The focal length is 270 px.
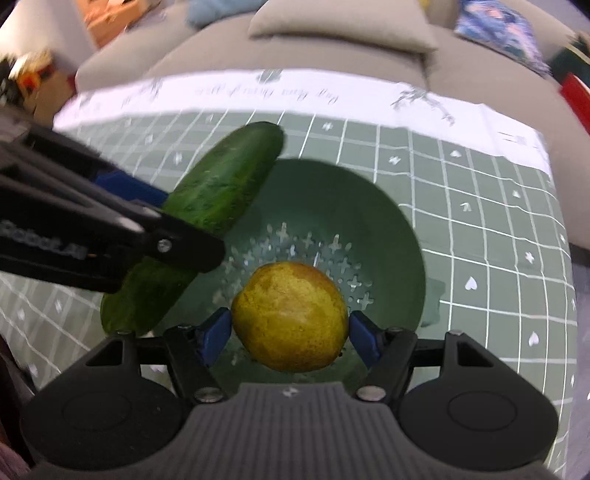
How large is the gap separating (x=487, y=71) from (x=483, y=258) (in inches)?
22.13

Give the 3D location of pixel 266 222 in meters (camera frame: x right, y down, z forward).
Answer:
(-0.025, -0.026, 0.270)

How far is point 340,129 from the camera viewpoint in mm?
357

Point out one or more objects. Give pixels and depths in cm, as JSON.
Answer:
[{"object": "pear", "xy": [291, 314], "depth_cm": 12.0}, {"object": "colander", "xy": [391, 236], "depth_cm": 20.2}]

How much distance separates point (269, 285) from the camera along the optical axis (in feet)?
0.42

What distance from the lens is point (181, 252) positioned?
0.10m

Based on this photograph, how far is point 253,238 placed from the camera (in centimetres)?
27.5

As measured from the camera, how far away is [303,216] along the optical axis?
259 mm

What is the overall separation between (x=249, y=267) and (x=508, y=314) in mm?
280

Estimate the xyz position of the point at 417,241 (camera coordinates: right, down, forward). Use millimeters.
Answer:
(86, -5, 176)

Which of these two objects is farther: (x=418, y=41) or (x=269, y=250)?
(x=418, y=41)

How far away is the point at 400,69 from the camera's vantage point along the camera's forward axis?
1.492 ft

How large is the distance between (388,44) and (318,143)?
38.1 cm

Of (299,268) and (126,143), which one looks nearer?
(299,268)

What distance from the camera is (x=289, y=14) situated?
1.561 feet

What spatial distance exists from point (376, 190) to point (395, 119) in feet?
0.79

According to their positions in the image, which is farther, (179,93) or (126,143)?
(179,93)

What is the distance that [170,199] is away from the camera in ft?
0.42
